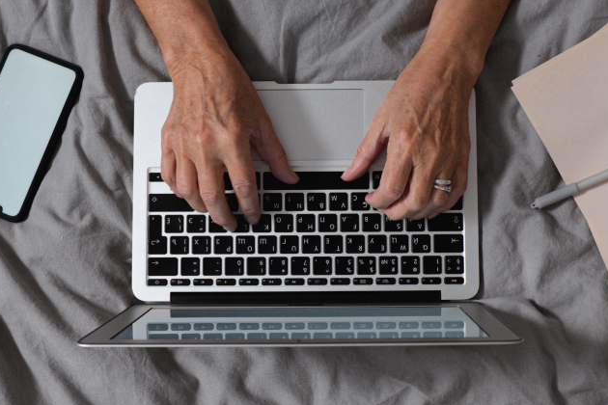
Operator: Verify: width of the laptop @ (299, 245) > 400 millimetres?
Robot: No
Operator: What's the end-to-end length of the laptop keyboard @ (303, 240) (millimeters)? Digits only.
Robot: 265
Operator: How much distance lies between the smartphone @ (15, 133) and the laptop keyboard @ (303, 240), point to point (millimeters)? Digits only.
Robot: 277
